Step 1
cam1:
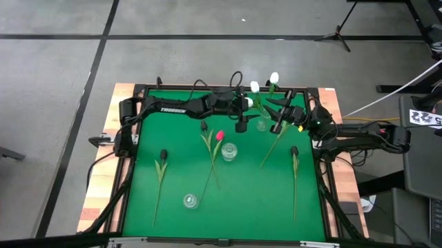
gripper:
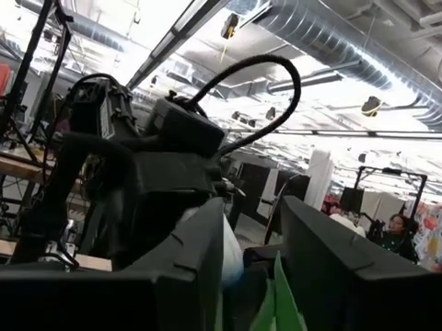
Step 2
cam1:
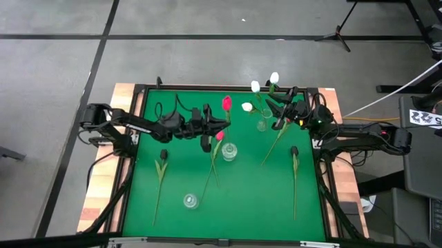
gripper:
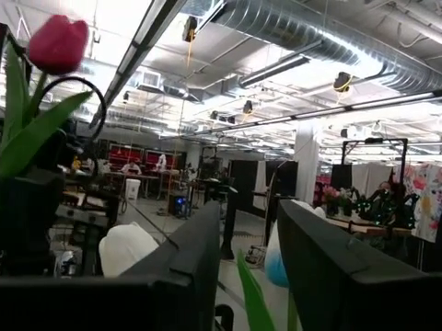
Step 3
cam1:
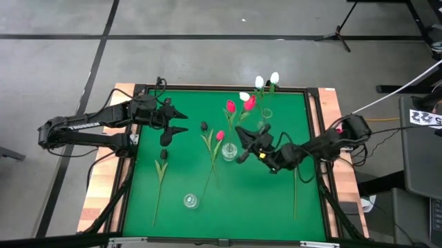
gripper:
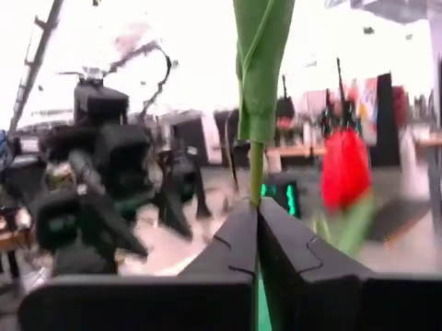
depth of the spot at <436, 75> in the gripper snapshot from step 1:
3.2m.
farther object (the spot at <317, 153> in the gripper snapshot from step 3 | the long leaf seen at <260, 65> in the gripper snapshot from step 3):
The spot at <317, 153> in the gripper snapshot from step 3.
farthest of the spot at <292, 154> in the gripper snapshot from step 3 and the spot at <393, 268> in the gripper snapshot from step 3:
The spot at <292, 154> in the gripper snapshot from step 3.
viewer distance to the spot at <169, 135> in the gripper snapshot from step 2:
5.3m.
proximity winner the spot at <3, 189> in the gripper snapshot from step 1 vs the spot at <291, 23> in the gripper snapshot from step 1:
The spot at <3, 189> in the gripper snapshot from step 1.
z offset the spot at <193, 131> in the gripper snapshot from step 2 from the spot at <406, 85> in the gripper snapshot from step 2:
1.7m.
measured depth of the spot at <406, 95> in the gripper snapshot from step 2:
3.8m.
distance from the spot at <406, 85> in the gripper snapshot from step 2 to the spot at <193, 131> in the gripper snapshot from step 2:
3.3m.
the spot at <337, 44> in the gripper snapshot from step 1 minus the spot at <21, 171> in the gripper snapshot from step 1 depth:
1.2m.
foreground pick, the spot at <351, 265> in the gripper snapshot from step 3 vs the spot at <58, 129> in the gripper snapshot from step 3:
The spot at <351, 265> in the gripper snapshot from step 3.
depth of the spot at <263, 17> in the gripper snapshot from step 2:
2.8m.
